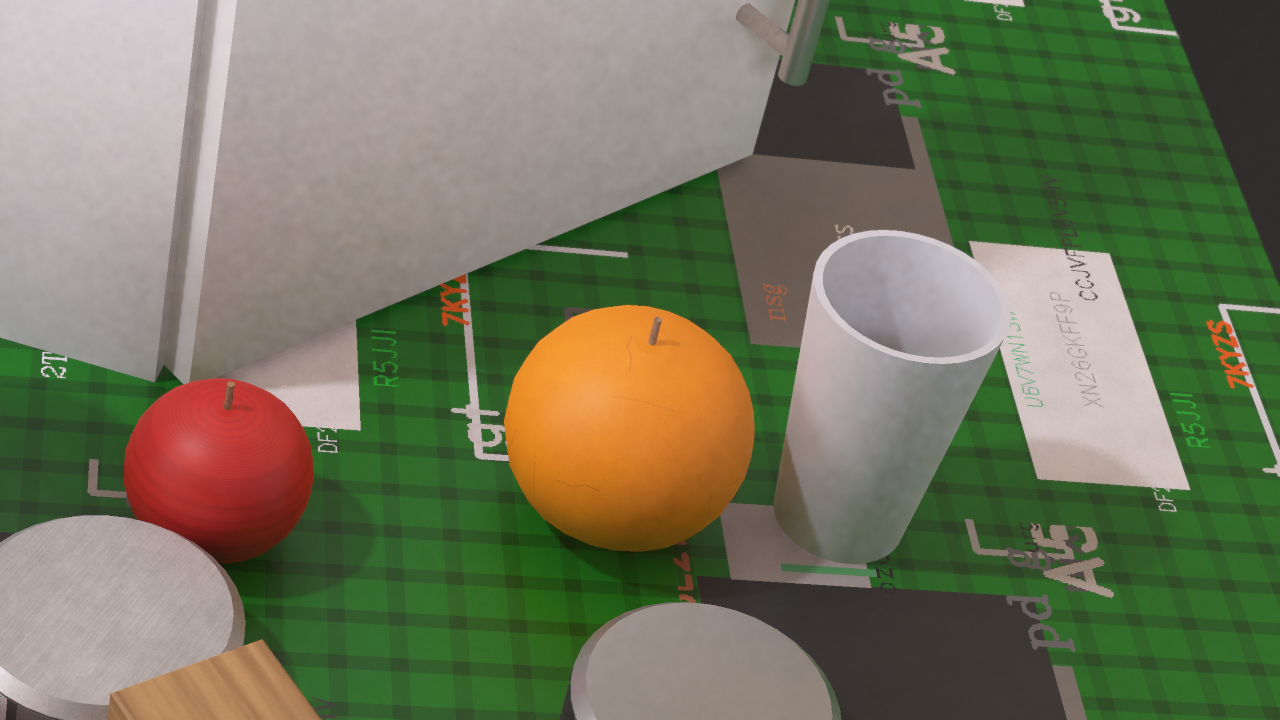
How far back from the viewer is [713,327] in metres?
1.067

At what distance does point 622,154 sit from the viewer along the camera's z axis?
1.082 meters

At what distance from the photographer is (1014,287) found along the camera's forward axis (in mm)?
1121

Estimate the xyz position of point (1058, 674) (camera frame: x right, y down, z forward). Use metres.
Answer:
(0.140, 0.105, 0.967)

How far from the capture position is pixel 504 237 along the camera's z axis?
1061 mm

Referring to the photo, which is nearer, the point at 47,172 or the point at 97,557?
the point at 97,557

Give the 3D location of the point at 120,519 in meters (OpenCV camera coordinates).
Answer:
(-0.160, 0.049, 0.887)

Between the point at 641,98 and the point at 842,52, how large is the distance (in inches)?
6.99

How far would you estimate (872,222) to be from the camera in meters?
1.134

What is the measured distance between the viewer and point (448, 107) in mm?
987

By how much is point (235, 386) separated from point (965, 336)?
0.243m

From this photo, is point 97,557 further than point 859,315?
No

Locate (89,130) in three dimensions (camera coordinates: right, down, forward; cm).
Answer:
(-17.6, -7.4, 92.4)

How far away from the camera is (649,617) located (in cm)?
90.0

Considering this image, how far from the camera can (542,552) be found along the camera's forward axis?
96.2 centimetres

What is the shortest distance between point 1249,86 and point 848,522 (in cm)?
156.0

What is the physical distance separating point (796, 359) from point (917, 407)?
0.138 meters

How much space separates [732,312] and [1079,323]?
0.459 ft

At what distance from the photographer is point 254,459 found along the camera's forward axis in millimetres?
896

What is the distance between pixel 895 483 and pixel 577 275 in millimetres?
175
